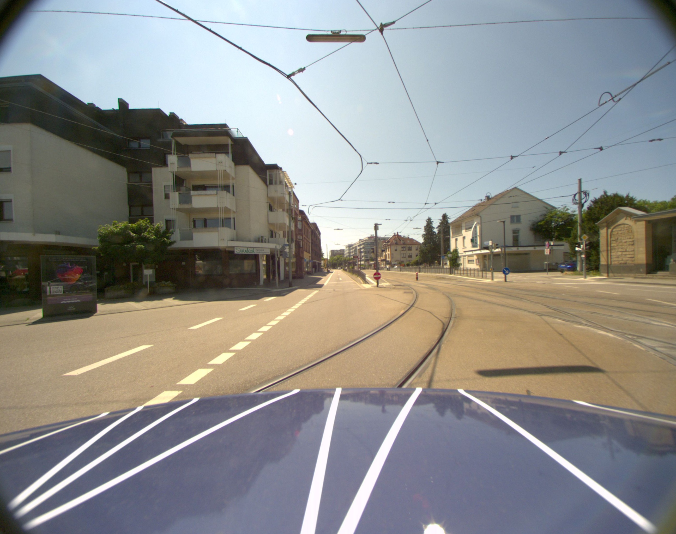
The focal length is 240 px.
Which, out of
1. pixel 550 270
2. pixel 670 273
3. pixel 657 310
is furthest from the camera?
pixel 550 270

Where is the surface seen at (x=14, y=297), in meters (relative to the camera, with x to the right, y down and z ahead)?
(-18.47, 1.59, 13.52)

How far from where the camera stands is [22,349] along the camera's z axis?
568cm

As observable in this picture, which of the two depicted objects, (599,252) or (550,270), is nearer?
(599,252)

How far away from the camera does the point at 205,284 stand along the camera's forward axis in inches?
770

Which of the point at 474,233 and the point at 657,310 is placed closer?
the point at 657,310

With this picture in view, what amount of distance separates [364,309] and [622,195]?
27080 mm

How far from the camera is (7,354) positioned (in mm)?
5318

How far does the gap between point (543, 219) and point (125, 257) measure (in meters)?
50.3

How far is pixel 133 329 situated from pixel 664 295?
18614mm

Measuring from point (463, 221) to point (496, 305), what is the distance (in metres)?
43.8

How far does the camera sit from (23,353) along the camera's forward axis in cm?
537

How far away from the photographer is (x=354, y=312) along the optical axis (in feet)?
27.0

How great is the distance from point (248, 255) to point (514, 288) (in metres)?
20.0

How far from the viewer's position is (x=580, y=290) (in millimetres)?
11388

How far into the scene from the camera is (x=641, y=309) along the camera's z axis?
696cm

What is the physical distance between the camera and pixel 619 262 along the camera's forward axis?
18441 millimetres

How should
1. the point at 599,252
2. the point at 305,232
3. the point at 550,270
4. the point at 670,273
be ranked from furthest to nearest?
1. the point at 305,232
2. the point at 550,270
3. the point at 599,252
4. the point at 670,273

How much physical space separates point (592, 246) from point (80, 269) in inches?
1385

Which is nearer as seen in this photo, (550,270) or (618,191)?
(618,191)

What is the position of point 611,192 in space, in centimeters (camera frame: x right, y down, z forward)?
(2372, -669, 2069)

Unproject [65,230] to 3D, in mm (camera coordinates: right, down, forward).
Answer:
(-17218, -2436, 14920)

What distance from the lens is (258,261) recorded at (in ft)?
70.0
